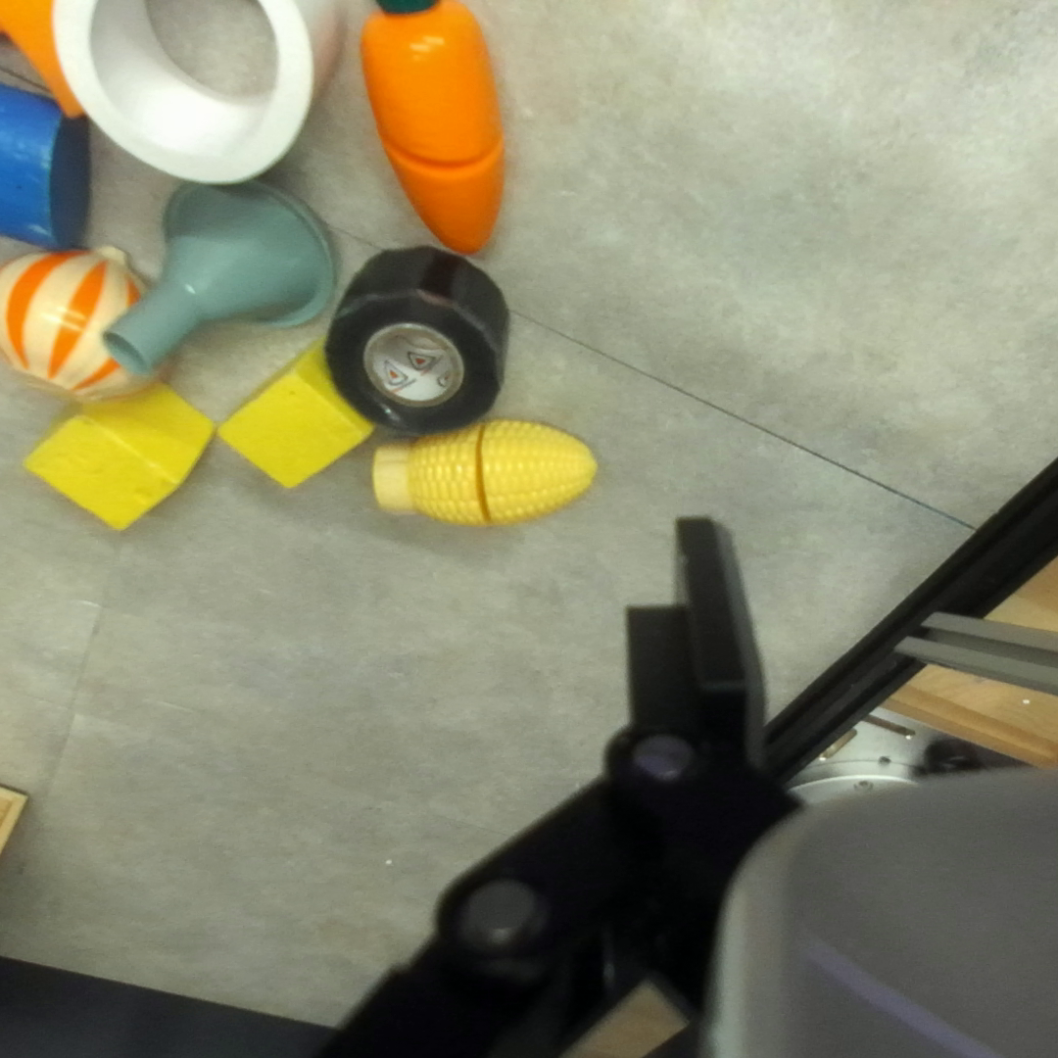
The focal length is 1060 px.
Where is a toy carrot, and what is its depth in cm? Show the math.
Location: (441, 174)
Edge pixels: (380, 136), (498, 110)
Size in the image = √((498 − 380)² + (136 − 110)²) = 121 px
Physical size ≈ 3.3 cm
Distance = focal length × physical size ÷ size in the image = 1060 × 3.3 ÷ 121 = 28.9 cm
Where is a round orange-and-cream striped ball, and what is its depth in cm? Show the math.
Location: (55, 295)
Edge pixels: (54, 252), (70, 396)
Size in the image = √((70 − 54)² + (396 − 252)²) = 145 px
Physical size ≈ 4.3 cm
Distance = focal length × physical size ÷ size in the image = 1060 × 4.3 ÷ 145 = 31.4 cm
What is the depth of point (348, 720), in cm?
51.4
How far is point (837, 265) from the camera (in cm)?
34.0
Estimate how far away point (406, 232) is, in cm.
33.6
